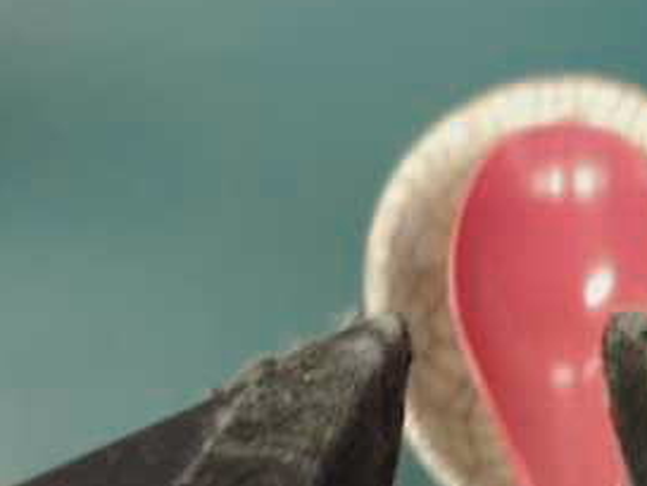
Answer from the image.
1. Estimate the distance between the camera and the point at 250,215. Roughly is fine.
Around 303 mm.
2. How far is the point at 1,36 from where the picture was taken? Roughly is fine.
Around 348 mm.
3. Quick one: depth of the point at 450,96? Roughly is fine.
Around 310 mm.
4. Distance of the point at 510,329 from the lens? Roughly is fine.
Around 257 mm.
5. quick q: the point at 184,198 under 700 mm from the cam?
Yes.
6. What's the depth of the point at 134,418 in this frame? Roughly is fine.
Around 281 mm.
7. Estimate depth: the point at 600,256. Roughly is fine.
Around 258 mm.
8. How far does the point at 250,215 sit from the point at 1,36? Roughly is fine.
Around 82 mm.
